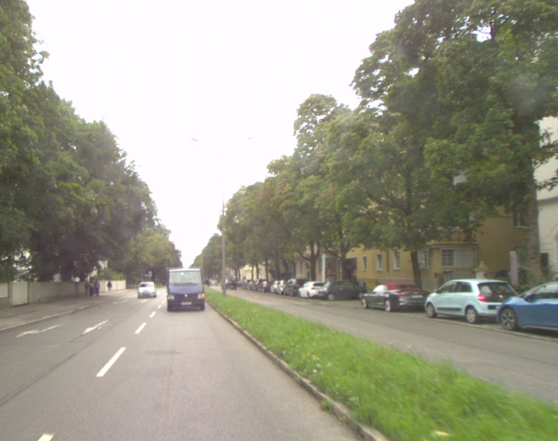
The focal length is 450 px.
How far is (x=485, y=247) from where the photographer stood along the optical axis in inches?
1570

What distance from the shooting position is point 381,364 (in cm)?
684

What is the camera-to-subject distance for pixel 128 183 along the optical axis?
35.3 metres

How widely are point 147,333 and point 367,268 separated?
40.8 meters

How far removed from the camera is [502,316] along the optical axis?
51.2ft

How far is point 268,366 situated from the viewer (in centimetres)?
838

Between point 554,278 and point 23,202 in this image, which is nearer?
point 23,202

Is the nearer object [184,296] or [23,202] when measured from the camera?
[184,296]

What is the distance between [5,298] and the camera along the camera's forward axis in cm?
2319

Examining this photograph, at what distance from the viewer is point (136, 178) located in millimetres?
35893

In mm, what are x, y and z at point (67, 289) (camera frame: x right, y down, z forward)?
(-18488, 5751, 36104)

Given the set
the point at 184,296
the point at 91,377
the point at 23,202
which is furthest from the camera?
the point at 23,202

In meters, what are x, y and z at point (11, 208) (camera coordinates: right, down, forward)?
(-14.39, -0.85, 22.07)

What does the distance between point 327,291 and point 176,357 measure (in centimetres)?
2559

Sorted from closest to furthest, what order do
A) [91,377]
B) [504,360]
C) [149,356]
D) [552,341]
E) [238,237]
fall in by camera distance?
[91,377], [149,356], [504,360], [552,341], [238,237]

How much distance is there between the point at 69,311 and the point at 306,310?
13281 mm

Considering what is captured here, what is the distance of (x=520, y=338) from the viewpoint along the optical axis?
14.6 meters

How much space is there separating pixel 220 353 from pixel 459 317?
11.2 meters

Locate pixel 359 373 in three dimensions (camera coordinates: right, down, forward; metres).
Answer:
(0.98, 2.02, 6.16)

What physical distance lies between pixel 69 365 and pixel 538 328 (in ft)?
41.2

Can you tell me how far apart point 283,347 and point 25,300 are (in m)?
24.2

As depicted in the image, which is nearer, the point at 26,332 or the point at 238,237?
the point at 26,332

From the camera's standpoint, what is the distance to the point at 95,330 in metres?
14.2
